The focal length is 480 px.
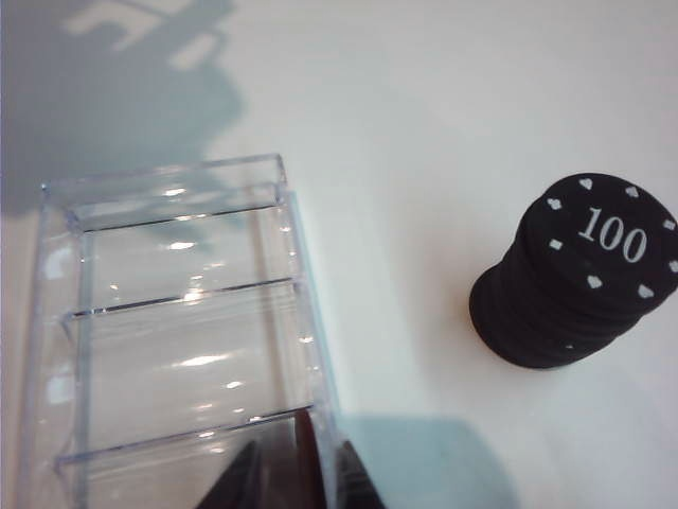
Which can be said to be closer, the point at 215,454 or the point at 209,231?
the point at 215,454

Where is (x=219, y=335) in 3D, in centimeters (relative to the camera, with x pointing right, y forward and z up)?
(-4.1, 15.7, -2.7)

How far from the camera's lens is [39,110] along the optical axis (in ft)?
0.64

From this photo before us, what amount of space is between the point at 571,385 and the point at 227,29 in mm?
208

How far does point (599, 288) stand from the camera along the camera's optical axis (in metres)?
0.11

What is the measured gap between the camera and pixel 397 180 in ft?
0.63

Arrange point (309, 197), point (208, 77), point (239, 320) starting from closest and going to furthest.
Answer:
point (239, 320)
point (309, 197)
point (208, 77)

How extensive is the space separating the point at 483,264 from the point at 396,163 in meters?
0.05

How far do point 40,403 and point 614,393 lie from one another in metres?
0.18

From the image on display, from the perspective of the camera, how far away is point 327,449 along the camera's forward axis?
0.467 ft

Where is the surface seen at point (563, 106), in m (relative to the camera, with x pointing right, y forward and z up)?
(0.098, 0.217, 0.066)

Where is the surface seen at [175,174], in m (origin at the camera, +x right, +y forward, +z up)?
(-0.065, 0.186, 0.030)

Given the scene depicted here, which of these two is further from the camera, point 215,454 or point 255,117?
point 255,117

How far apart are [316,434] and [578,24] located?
23.5cm

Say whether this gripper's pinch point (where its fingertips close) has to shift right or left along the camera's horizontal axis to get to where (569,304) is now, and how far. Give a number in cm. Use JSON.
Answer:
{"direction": "right", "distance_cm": 6.4}

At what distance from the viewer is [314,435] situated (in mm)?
143

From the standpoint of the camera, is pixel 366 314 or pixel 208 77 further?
pixel 208 77

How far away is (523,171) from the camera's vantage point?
198 mm

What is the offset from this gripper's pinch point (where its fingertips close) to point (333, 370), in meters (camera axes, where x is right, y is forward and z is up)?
(0.005, 0.059, -0.001)

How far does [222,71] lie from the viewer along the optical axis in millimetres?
214

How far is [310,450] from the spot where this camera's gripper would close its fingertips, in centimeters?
4.8

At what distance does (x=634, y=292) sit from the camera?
0.11 metres

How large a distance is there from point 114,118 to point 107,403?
115 mm

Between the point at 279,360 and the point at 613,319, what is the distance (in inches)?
3.77

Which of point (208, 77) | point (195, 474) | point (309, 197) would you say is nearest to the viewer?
point (195, 474)

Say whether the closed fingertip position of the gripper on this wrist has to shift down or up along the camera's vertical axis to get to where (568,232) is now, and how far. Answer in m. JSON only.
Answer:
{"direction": "up", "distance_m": 0.042}

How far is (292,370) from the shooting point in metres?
0.15
